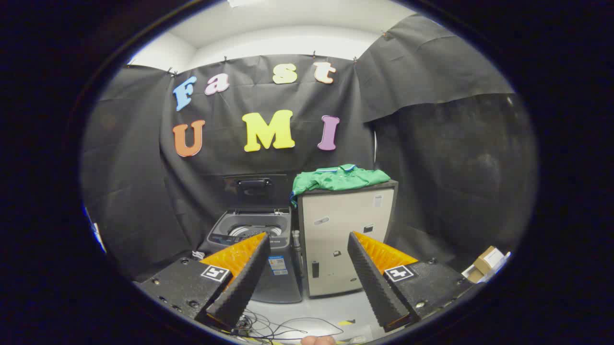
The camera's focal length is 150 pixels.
<question>From the camera, how far is the green shirt at pixel (338,178)? Use meters.</question>
<answer>0.572 m</answer>
<question>Camera-to-washing machine at pixel (279,254) range? Use meters.</question>
<answer>0.548 m</answer>
<question>Depth estimate for the spot at (387,193), please. Use meters.</question>
<answer>0.545 m</answer>
<question>Tell me the distance between the washing machine at pixel (279,254) and the green shirt at pixel (338,178). Use meters.</question>
<answer>0.434 m</answer>
<question>Which one is more in the foreground, the spot at (331,197) or the spot at (236,145)?</question>
<answer>The spot at (331,197)</answer>
